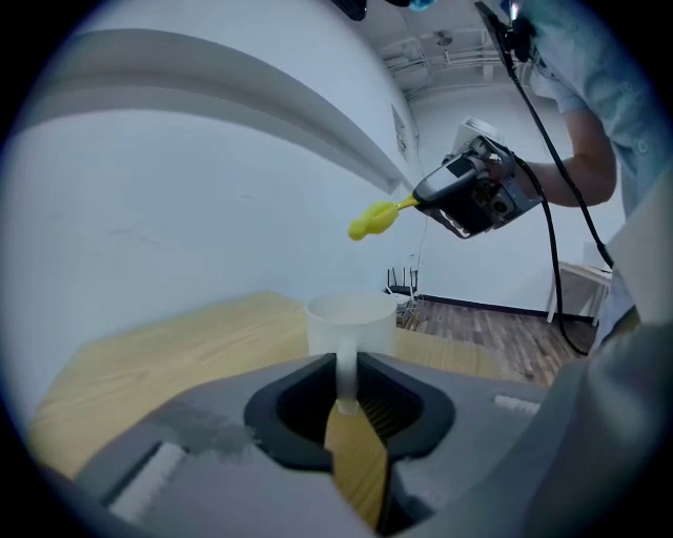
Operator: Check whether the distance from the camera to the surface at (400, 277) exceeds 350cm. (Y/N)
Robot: N
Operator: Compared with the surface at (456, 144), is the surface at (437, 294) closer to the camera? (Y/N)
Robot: N
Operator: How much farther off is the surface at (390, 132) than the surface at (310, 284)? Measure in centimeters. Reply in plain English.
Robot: Approximately 23.5cm.
